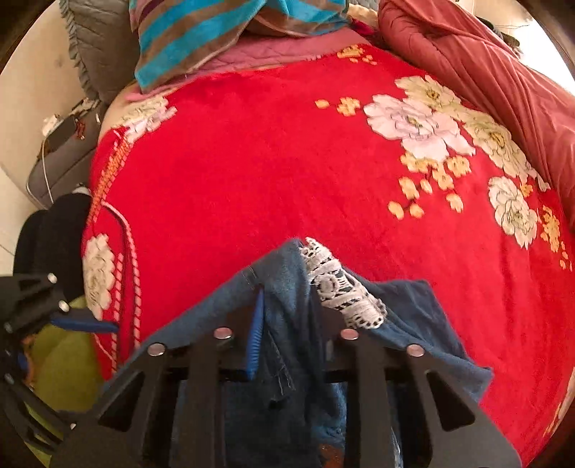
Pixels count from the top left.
### which is nearer, the spot at pixel <373, 255> or the spot at pixel <148, 170>
spot at pixel <373, 255>

### Depth of the spot at pixel <254, 86> minus depth of the spot at pixel <278, 139> (millimetres)?
70

### Determine the additional camera distance of the spot at pixel <167, 91> over the spot at pixel <392, 115>. (Unit: millimetres)
97

### What's the depth of the spot at pixel <162, 141> in this frame (millimetres)?
242

